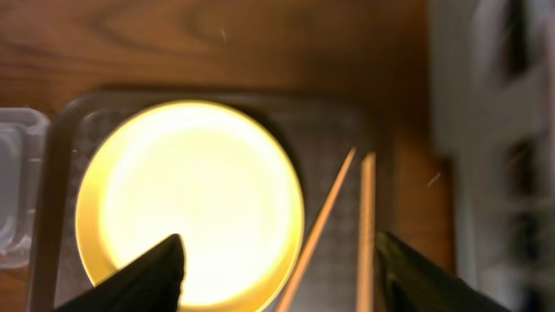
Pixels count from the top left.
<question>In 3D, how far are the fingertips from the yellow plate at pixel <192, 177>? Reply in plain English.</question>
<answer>roughly 6.6 in</answer>
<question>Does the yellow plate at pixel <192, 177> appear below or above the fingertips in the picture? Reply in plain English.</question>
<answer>In the picture, the yellow plate at pixel <192, 177> is above the fingertips.</answer>
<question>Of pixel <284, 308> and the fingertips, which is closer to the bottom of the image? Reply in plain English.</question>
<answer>Pixel <284, 308> is nearer the bottom of the image than the fingertips.</answer>
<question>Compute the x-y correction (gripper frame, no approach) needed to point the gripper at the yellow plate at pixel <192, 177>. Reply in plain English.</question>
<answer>Move 2.9 in left and 1.9 in down.</answer>
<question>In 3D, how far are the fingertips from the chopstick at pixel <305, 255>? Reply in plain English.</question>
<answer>roughly 6.1 in</answer>
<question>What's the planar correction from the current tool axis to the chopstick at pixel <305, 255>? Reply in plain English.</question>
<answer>The gripper should go 1.0 in right and 4.1 in down.</answer>
